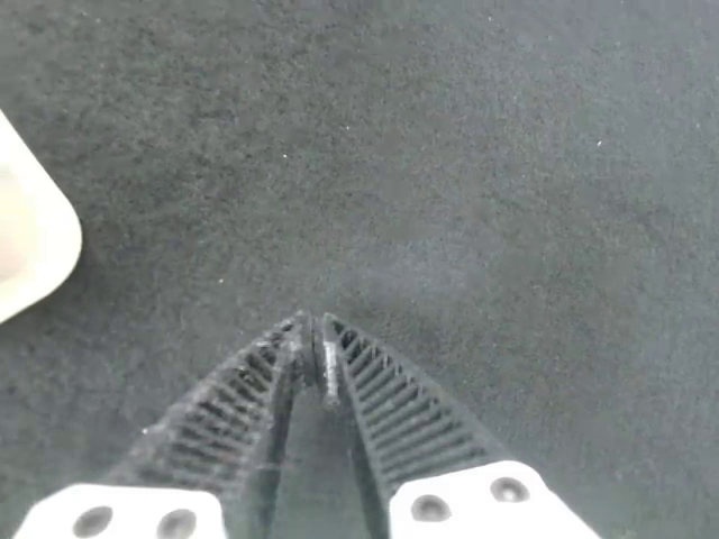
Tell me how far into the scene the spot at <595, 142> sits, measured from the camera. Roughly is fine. about 19 cm
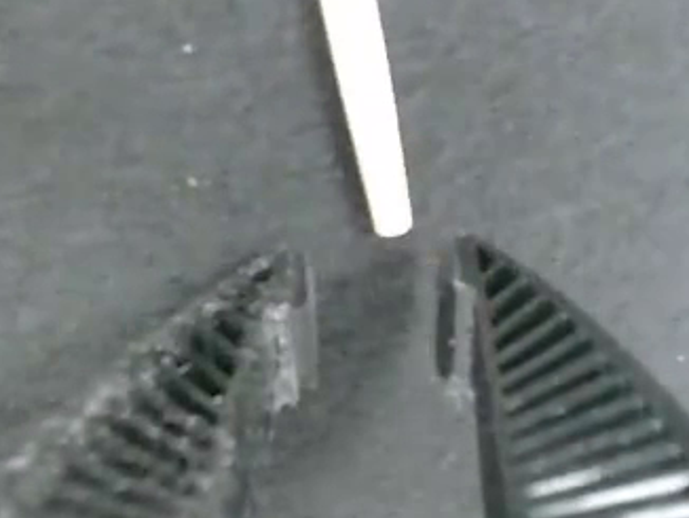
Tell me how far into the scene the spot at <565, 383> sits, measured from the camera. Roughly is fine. about 10 cm
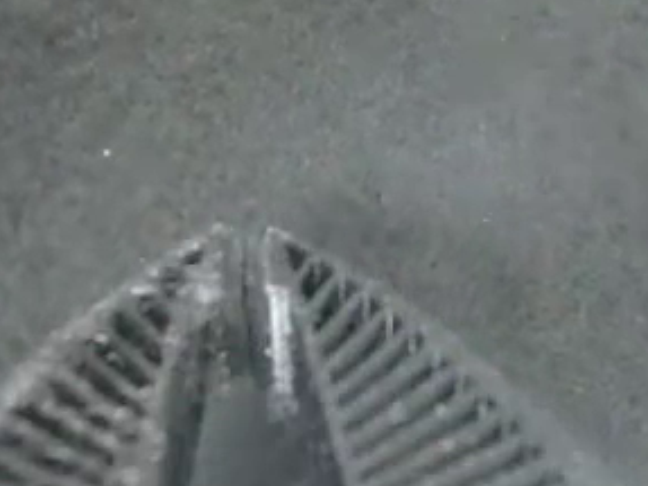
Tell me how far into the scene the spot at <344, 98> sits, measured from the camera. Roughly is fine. about 16 cm
